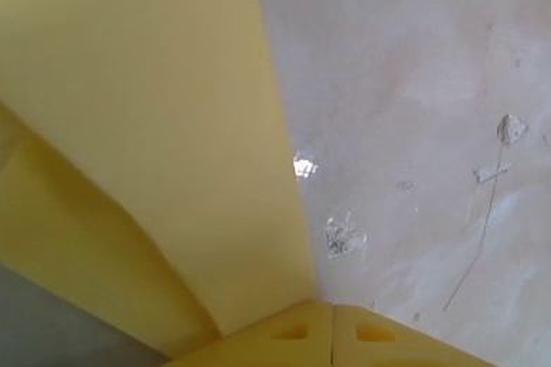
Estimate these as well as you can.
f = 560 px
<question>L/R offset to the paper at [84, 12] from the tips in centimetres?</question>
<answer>Left 3 centimeters.</answer>
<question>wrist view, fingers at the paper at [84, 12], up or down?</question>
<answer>Up.</answer>
